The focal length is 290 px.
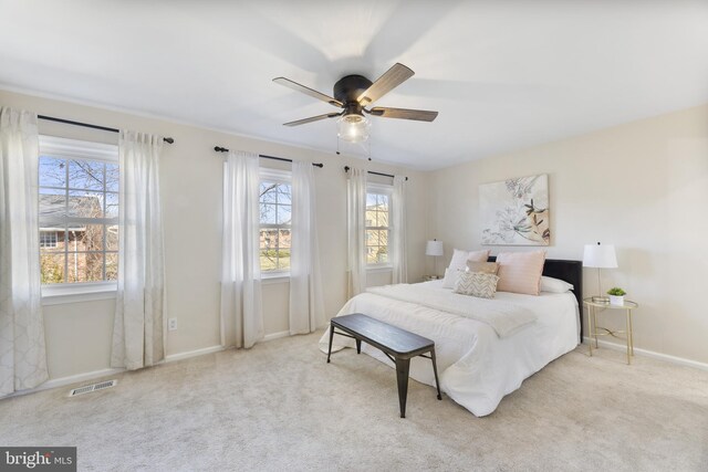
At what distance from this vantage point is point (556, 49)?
1829mm

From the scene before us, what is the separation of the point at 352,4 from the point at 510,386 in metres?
2.73

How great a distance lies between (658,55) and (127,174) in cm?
424

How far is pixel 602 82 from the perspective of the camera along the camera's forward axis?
2219 millimetres

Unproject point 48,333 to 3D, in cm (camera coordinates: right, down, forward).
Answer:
(-256, 82, 240)

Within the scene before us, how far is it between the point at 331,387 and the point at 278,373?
579mm

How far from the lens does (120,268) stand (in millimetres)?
2625

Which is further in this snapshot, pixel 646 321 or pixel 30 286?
pixel 646 321

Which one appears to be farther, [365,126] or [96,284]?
[96,284]

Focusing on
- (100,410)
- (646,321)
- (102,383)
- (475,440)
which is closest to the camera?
(475,440)

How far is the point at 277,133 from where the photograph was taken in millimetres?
3354

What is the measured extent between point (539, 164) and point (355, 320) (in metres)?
3.10

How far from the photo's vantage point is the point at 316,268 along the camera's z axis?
3.82 m

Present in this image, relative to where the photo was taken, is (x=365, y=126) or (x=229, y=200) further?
(x=229, y=200)

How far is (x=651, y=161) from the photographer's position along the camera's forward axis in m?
2.90

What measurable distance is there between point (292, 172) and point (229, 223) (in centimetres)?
103

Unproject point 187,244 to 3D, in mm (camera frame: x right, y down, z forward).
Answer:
(-1763, 94, 3041)

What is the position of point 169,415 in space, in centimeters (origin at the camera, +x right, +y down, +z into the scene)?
(-130, 127, 203)

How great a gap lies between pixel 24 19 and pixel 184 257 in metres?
2.02

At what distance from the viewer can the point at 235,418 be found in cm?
199

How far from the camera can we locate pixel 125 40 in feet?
5.77

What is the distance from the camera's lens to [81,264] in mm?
2637

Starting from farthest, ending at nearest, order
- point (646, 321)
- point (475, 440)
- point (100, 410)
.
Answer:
point (646, 321)
point (100, 410)
point (475, 440)
